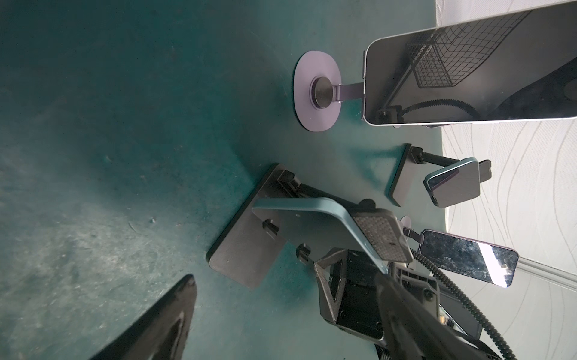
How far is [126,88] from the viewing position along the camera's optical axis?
13.2 centimetres

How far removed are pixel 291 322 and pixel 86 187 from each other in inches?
10.72

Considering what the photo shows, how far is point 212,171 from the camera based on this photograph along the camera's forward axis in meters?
0.175

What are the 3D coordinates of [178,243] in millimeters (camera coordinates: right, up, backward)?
(-89, -54, -168)

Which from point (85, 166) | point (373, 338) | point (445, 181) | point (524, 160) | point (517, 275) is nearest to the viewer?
point (85, 166)

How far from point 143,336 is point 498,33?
0.258 m

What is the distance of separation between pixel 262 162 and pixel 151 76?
109mm

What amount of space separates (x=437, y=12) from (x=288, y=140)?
457 mm

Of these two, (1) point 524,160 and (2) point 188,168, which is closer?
(2) point 188,168

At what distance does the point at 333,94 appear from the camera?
0.798 feet

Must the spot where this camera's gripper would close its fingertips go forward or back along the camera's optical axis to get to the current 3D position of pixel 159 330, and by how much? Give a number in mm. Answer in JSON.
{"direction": "back", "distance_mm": 26}

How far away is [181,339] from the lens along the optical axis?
0.082m

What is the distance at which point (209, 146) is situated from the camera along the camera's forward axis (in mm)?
170

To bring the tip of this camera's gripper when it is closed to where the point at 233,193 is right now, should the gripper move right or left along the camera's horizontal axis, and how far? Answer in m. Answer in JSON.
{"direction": "left", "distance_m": 0.048}

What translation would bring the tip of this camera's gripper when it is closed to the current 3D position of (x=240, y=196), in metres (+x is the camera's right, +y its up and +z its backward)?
(-0.043, 0.029, -0.102)

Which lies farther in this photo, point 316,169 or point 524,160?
point 524,160

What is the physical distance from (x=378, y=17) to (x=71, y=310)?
42.9 centimetres

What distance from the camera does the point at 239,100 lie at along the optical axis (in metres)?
0.180

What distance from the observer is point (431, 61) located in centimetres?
16.7

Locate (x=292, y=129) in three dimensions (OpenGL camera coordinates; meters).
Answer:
(0.007, 0.045, -0.224)

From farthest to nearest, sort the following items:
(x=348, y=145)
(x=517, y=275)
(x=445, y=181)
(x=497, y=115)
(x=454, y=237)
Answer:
(x=517, y=275)
(x=454, y=237)
(x=445, y=181)
(x=348, y=145)
(x=497, y=115)

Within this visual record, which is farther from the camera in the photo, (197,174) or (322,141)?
(322,141)

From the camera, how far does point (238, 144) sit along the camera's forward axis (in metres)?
0.186

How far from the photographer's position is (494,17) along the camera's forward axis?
147 millimetres

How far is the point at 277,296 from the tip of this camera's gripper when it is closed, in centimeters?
18.2

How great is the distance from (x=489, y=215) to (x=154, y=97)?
2.955ft

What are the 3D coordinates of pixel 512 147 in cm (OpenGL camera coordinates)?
(53.9, 5.5, -48.0)
